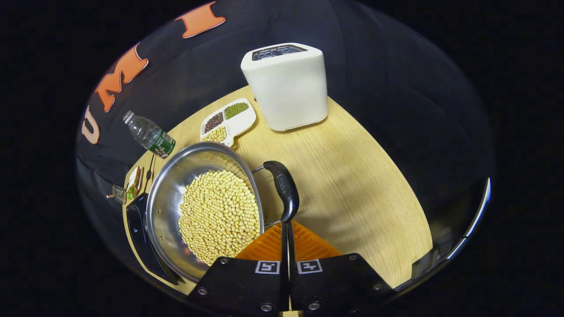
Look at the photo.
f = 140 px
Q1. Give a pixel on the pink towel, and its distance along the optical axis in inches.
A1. no pink towel in this image

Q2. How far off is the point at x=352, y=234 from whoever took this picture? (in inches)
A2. 5.6 inches

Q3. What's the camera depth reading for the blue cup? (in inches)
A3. no blue cup in view

